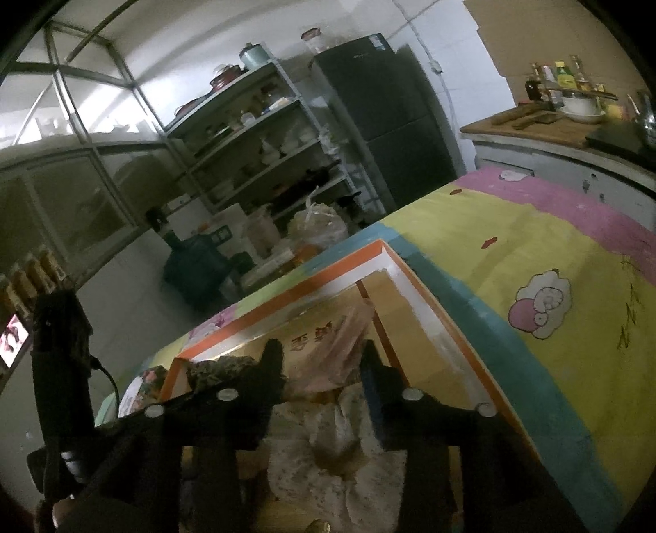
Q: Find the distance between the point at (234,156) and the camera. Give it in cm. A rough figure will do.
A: 180 cm.
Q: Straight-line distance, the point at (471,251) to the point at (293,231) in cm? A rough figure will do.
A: Straight line: 111 cm.
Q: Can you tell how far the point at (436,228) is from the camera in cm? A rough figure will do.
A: Close to 27 cm.
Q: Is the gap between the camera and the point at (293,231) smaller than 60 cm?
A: No.
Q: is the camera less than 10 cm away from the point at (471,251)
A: No.
